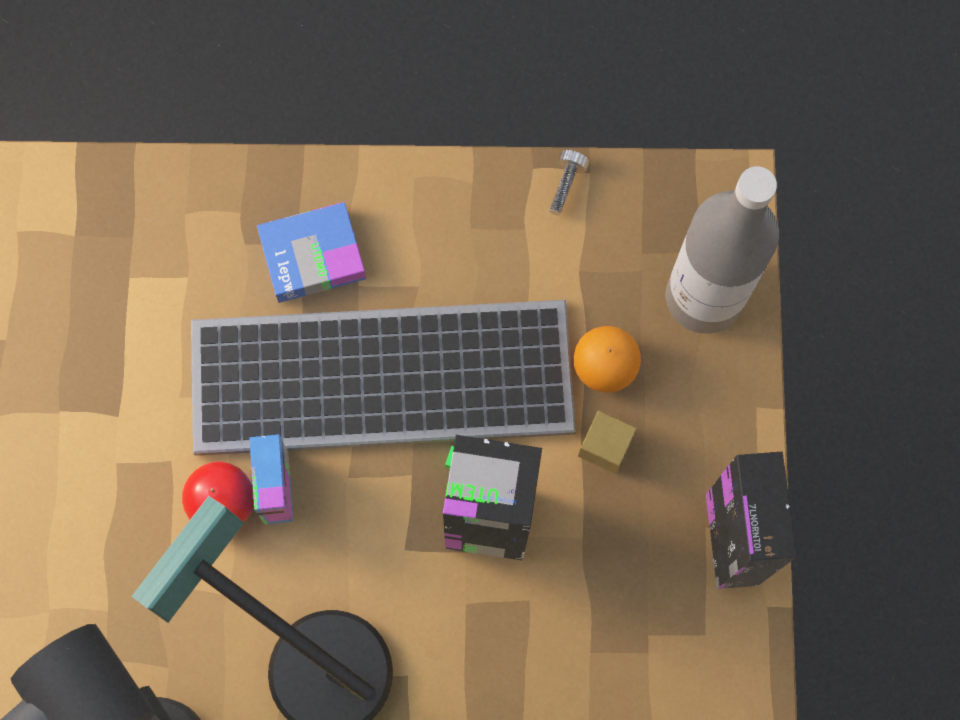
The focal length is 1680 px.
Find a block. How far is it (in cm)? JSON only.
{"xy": [607, 442], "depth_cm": 154.1}
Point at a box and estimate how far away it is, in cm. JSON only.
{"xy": [311, 252], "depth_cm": 159.8}
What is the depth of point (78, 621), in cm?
153.4
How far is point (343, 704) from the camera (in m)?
1.499
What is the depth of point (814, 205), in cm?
241.0
